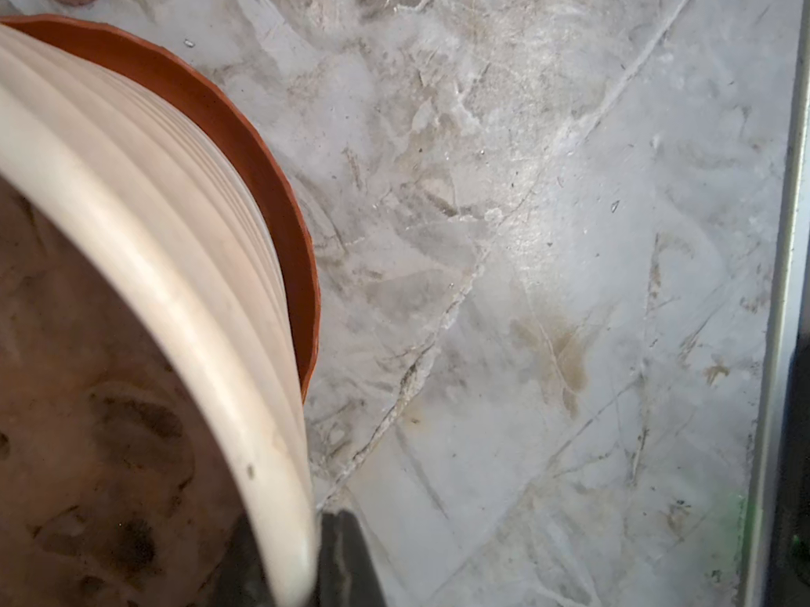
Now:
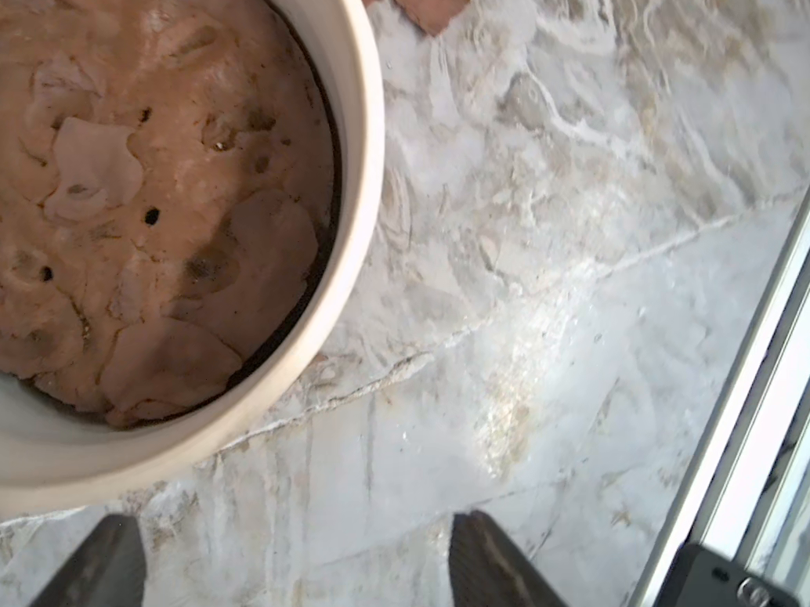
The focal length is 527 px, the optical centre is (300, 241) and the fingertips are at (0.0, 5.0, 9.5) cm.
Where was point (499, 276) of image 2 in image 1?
[467, 213]
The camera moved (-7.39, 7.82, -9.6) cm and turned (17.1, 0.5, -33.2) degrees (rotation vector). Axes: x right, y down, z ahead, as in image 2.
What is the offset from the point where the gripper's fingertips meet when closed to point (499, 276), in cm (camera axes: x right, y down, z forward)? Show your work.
Same point in image 1: (467, 213)
Lens distortion: small
Without the rotation = (467, 213) rotated by (-17.1, -0.5, 33.2) degrees = (413, 466)
Parallax in y = 466 − 276 = 190 px
Pixels from centre = 466 − 241 = 225 px
Depth = (focal length × move down − pixels from centre × move ahead) / parallax = (527 × 7.82 − 225 × (-9.6)) / 190 = (4121.14 − (-2160)) / 190 = 6281.14 / 190 = 33.1 cm
Right of the camera ≈ 12.5 cm
Down from the camera ≈ 2.0 cm
Offset = (right, down, depth) − fingertips = (12.5, 2.0, 33.1) − (0.0, 5.0, 9.5) = (12.5, -3.0, 23.6) cm
If I closed now, would that point be between the fingertips? no
